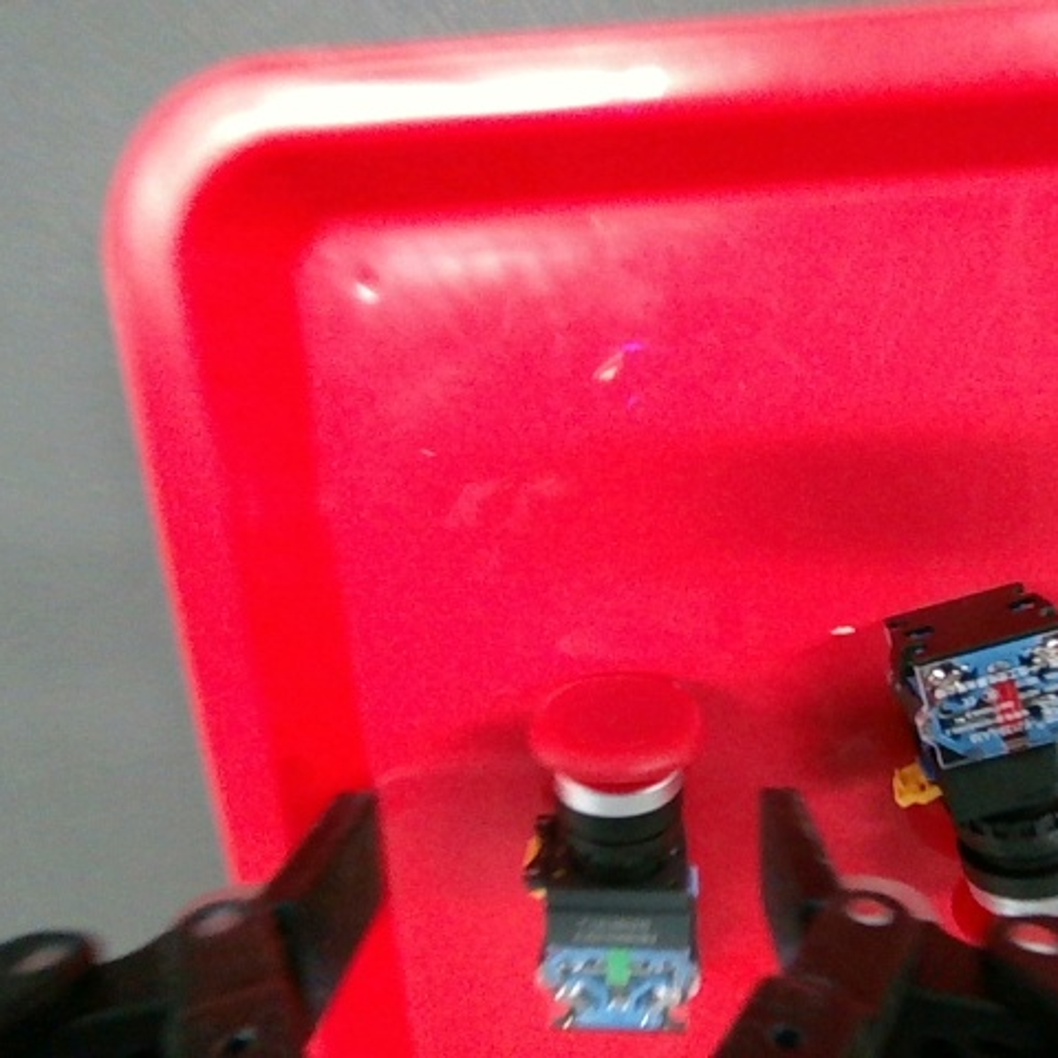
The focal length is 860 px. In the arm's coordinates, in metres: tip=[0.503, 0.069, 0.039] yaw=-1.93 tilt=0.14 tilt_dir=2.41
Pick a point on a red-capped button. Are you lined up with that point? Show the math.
Red-capped button: at (613, 732)
Spot straight below the gripper: (580, 810)
Gap right in the image ~ 0.007 m
Gap up in the image ~ 0.012 m
Image right, in the arm's axes = (cos(yaw), sin(yaw)) = (cos(-1.93), sin(-1.93)) = (-0.352, -0.936)
Image up, in the arm's axes = (-sin(yaw), cos(yaw)) = (0.936, -0.352)
Move = gap right * image right + gap up * image up = 0.007 * (-0.352, -0.936) + 0.012 * (0.936, -0.352) = (0.009, -0.011) m
Goal = tip + move = (0.503, 0.069) + (0.009, -0.011) = (0.512, 0.058) m
Length of the move = sqrt(0.009**2 + (-0.011)**2) = 0.014 m
Lined up (within 0.02 m)? 0.014 < 0.02, so yes
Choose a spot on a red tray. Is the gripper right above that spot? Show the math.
Red tray: at (688, 351)
Spot straight below the gripper: (580, 810)
Gap right in the image ~ 0.024 m
Gap up in the image ~ 0.096 m
Image right, in the arm's axes = (cos(yaw), sin(yaw)) = (cos(-1.93), sin(-1.93)) = (-0.352, -0.936)
Image up, in the arm's axes = (-sin(yaw), cos(yaw)) = (0.936, -0.352)
Move = gap right * image right + gap up * image up = 0.024 * (-0.352, -0.936) + 0.096 * (0.936, -0.352) = (0.081, -0.056) m
Goal = tip + move = (0.503, 0.069) + (0.081, -0.056) = (0.584, 0.013) m
Length of the move = sqrt(0.081**2 + (-0.056)**2) = 0.098 m
Lined up (within 0.02 m)? 0.098 >= 0.02, so no
